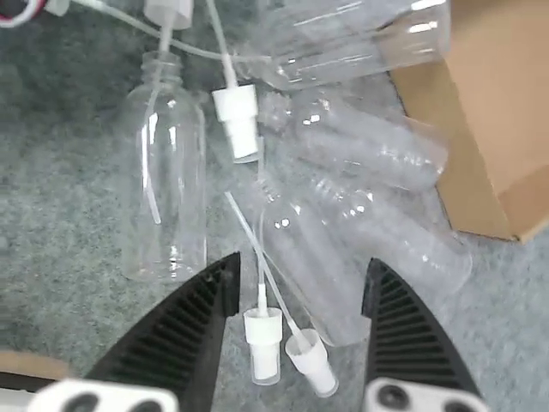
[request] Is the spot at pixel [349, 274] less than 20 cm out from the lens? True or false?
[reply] False.
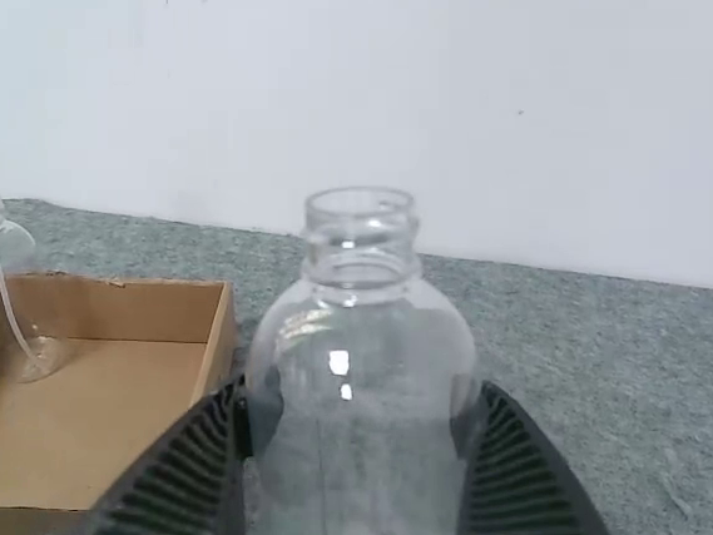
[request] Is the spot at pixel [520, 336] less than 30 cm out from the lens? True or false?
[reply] False.
